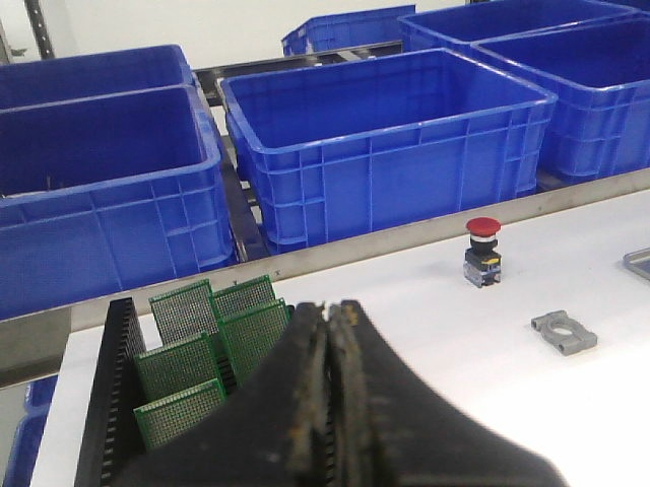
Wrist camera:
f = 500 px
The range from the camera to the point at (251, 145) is 57.3 centimetres.
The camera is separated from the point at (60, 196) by 49.9 centimetres.
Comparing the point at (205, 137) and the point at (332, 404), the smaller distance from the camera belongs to the point at (332, 404).
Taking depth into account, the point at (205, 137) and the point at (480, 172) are 36.0 centimetres apart.
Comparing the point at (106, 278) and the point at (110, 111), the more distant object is the point at (110, 111).
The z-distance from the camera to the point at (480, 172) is 67.2 centimetres.
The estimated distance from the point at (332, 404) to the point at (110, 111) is 75.1 centimetres.
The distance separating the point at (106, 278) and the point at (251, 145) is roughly 22.0 centimetres.
